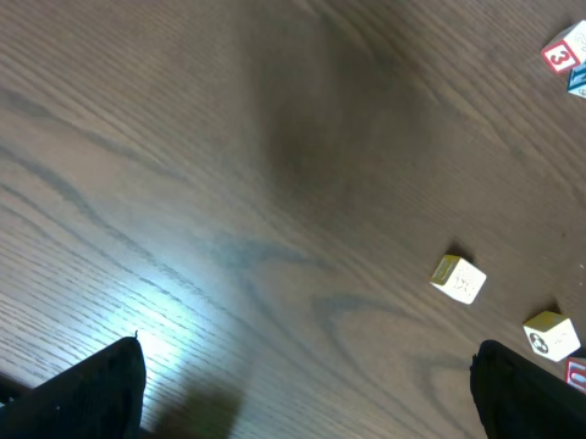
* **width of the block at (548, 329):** 4 centimetres
